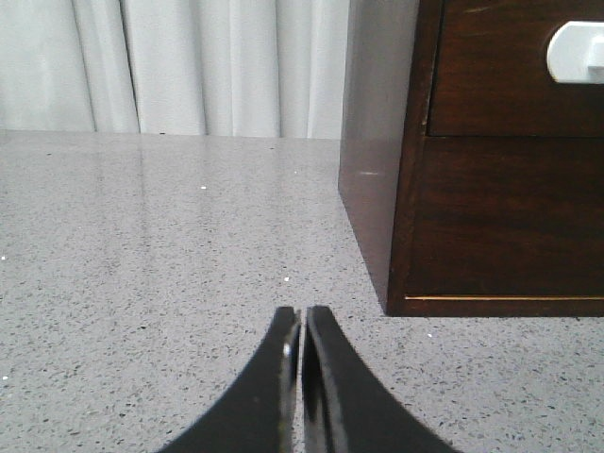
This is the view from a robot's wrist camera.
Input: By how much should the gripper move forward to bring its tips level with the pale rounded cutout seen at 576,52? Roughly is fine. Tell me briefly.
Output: 149 mm.
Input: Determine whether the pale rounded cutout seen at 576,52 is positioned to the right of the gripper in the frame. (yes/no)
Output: yes
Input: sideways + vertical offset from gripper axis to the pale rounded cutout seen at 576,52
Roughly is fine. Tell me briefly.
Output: Shift 140 mm right and 62 mm up.
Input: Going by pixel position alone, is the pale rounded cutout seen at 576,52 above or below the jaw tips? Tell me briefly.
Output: In the picture, the pale rounded cutout seen at 576,52 is above the jaw tips.
